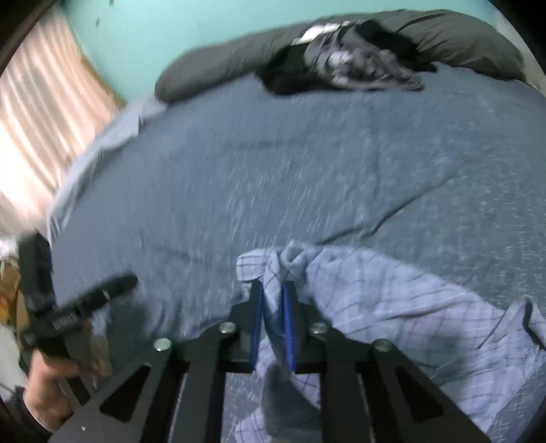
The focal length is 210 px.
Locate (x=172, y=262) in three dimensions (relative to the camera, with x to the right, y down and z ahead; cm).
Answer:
(-13.0, 3.6, 24.9)

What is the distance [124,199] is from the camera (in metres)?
0.41

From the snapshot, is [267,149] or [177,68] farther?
[177,68]

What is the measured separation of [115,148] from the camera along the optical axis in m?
0.79

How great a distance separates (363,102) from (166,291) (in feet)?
1.47

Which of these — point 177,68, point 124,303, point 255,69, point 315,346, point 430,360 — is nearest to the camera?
point 315,346

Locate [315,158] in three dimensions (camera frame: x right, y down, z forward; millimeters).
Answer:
(56, -99, 256)

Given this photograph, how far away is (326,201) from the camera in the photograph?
21.2cm

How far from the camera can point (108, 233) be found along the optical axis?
0.36m

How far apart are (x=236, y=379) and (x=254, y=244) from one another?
135mm

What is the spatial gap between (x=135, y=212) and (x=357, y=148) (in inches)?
15.87

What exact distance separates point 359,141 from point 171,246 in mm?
294

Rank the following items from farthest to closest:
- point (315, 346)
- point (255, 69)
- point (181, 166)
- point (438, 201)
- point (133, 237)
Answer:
point (255, 69) > point (181, 166) > point (133, 237) > point (438, 201) > point (315, 346)

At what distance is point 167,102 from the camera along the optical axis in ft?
2.93

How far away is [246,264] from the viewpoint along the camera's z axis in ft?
0.51

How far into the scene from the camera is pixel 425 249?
0.15m

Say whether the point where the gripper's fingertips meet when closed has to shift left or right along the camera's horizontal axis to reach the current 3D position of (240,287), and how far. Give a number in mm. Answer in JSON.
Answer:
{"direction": "left", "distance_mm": 32}

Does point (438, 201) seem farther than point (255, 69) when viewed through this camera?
No

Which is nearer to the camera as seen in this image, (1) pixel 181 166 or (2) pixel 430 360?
(2) pixel 430 360

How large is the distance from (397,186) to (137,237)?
1.260 feet

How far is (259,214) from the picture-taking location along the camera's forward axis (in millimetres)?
235

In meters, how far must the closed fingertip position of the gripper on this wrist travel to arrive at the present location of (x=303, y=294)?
0.03

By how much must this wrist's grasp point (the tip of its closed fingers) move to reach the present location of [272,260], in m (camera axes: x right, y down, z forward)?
(-0.001, -0.019, 0.014)

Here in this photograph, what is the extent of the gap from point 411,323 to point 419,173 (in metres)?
0.17

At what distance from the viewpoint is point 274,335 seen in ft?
0.36

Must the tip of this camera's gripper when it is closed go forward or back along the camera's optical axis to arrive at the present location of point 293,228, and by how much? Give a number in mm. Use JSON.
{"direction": "forward", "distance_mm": 80}

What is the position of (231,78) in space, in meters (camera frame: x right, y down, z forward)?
(-0.172, -0.664, 0.698)
